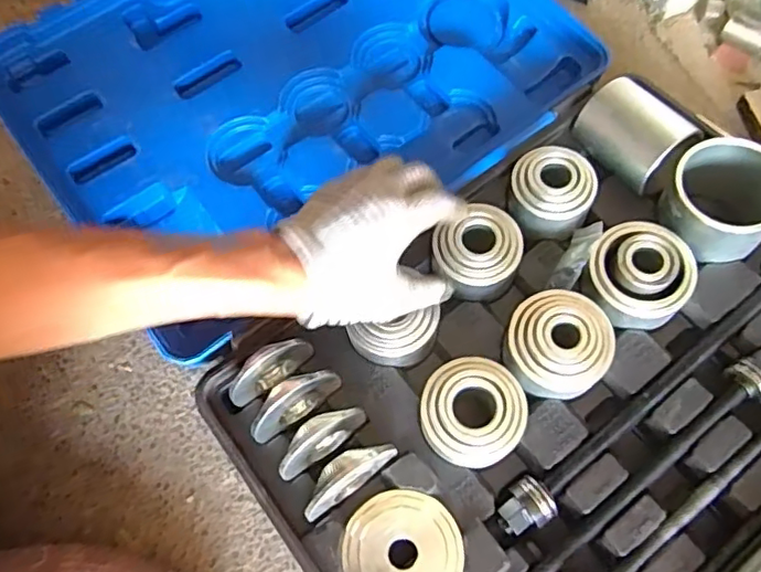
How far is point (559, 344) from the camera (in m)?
0.459
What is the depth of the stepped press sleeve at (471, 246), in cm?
51.8
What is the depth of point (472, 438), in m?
0.449
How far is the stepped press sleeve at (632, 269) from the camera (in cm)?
50.0
